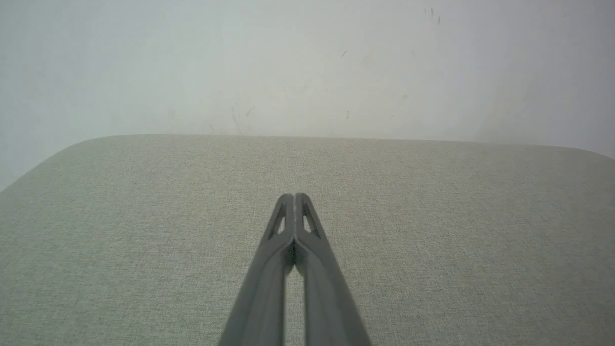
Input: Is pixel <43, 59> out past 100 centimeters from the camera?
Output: Nope.
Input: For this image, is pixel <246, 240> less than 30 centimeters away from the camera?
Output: Yep.
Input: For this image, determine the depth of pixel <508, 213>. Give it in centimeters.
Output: About 27 centimeters.
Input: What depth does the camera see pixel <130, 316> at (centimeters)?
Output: Around 17 centimeters.
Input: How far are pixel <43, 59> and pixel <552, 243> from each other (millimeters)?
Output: Approximately 903 millimeters.
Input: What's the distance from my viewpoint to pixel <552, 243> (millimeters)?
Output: Maybe 238 millimeters.
